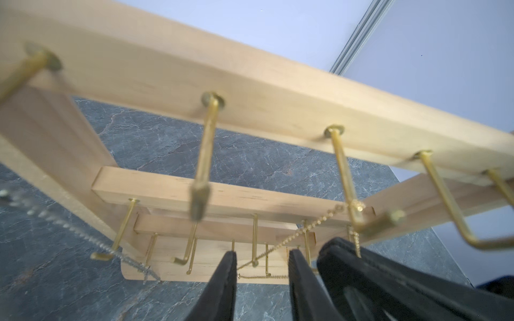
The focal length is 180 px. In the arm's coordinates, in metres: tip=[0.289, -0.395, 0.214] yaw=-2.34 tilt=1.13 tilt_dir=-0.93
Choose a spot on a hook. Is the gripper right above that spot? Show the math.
Hook: pixel (454, 210)
Going straight down, the gripper lands at: (215, 285)
Gap right in the picture ≈ 0.049 m
Gap up in the picture ≈ 0.007 m
Picture right, in the arm's axes = (cos(yaw), sin(yaw)) = (cos(-2.34), sin(-2.34)) = (-0.696, -0.718)
Picture up, in the arm's axes = (-sin(yaw), cos(yaw)) = (0.718, -0.696)
Move = gap right * picture right + gap up * picture up = 0.049 * (-0.696, -0.718) + 0.007 * (0.718, -0.696) = (-0.029, -0.040) m
New position = tip + move = (0.289, -0.395) + (-0.029, -0.040) = (0.260, -0.435) m
Length of the move = sqrt((-0.029)^2 + (-0.040)^2) = 0.049 m
Lined up (within 0.02 m)? 0.049 >= 0.02, so no
